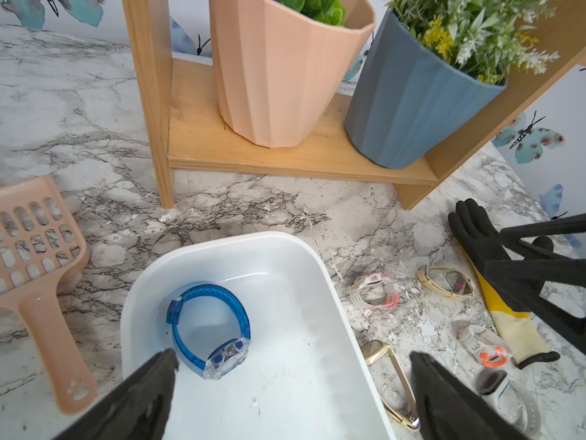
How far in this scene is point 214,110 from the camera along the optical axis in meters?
0.269

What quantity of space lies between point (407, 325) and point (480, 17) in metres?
0.292

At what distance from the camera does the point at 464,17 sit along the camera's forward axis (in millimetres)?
207

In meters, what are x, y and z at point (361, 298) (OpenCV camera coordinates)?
(0.085, 0.091, 0.304)

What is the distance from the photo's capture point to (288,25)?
0.535ft

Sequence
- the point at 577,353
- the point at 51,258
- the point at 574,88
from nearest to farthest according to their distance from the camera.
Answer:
1. the point at 51,258
2. the point at 577,353
3. the point at 574,88

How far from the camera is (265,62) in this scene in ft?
0.606

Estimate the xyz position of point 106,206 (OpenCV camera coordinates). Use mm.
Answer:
(-198, -13, 260)

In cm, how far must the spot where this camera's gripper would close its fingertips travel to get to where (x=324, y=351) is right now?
17.2

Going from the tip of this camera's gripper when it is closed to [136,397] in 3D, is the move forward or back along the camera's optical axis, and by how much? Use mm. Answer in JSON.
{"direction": "back", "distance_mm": 19}

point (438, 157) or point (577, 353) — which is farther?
point (577, 353)

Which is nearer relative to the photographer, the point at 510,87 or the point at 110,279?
the point at 110,279

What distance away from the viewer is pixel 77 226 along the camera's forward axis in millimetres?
221

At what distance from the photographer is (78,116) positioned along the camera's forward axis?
0.991 feet

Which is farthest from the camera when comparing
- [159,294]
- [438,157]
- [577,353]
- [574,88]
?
[574,88]

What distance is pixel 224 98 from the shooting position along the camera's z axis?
0.775 feet

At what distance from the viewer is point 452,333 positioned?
32.1 centimetres

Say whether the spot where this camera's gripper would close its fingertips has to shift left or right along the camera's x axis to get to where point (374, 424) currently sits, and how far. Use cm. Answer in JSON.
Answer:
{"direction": "right", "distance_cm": 6.7}

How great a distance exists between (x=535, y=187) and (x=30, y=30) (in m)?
1.050

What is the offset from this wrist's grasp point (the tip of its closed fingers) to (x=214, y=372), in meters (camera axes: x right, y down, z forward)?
(-0.061, 0.060, 0.097)

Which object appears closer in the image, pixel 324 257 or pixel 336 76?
pixel 336 76

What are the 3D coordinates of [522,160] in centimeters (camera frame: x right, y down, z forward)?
(61.3, -14.9, 66.4)

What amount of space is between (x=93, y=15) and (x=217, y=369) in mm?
495

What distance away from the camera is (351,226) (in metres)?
0.355

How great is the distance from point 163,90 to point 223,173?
0.446 feet

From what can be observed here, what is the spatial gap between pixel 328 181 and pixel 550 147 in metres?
0.630

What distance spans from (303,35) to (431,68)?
0.123 meters
